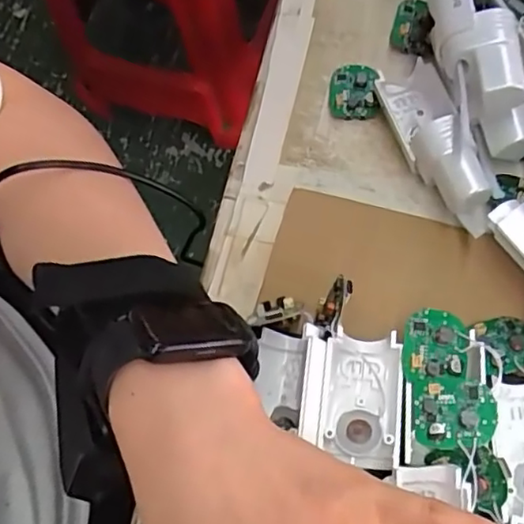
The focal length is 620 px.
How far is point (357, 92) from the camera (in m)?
0.346
